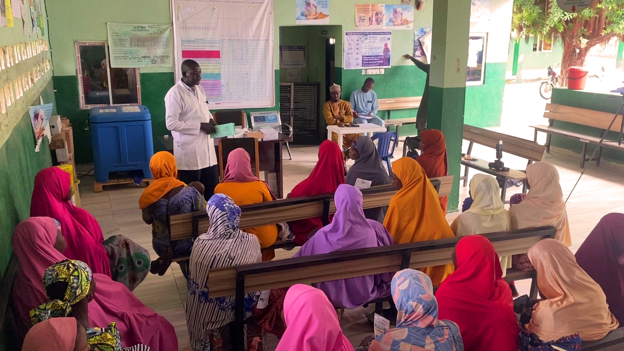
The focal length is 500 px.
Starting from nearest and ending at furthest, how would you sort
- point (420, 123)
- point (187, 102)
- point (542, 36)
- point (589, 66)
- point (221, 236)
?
point (221, 236) < point (187, 102) < point (420, 123) < point (542, 36) < point (589, 66)

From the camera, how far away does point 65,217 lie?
9.16 feet

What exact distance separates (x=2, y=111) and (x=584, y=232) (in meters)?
5.23

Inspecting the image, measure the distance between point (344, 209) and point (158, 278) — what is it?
2.18 meters

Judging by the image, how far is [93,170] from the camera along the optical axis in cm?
745

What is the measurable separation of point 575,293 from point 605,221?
0.92m

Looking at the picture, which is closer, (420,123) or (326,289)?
(326,289)

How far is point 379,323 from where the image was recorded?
2178mm

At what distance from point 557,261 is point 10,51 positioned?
3172mm

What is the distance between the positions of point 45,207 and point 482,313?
235cm

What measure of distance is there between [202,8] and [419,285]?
6593 mm

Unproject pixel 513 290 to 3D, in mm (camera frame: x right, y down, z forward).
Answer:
(1529, 872, 3791)

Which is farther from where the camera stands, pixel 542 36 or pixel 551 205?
pixel 542 36

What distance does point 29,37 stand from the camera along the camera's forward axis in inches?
162

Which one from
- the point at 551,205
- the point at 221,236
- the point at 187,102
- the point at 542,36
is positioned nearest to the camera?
the point at 221,236

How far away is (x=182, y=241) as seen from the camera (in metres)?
3.62

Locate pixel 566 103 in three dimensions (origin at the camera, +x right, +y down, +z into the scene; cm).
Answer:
(438, -124, 857)

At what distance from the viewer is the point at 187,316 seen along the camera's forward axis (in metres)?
2.95

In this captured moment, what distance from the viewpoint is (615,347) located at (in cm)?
228

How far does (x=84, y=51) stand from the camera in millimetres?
7094

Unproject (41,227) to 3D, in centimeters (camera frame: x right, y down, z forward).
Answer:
(-125, 24, 229)

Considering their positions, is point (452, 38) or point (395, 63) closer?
point (452, 38)

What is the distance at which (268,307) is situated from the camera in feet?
9.21
